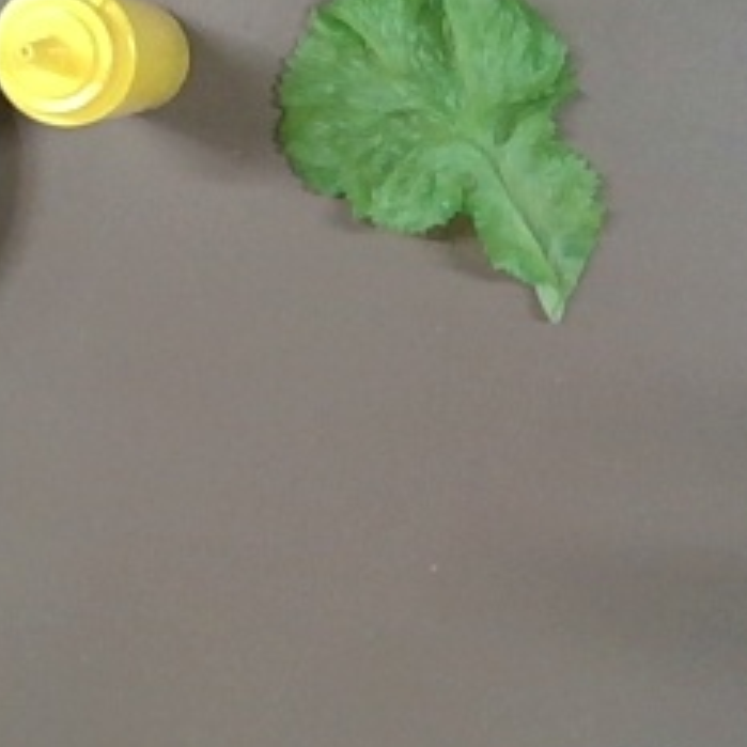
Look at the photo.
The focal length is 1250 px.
Operator: Which of the green lettuce leaf seen at (421, 84) and the yellow squeeze bottle seen at (81, 52) is the camera farther from?
Robot: The green lettuce leaf is more distant.
Operator: need width of the green lettuce leaf seen at (421, 84)
I need it in inches.
Robot: Something like 5.7 inches.
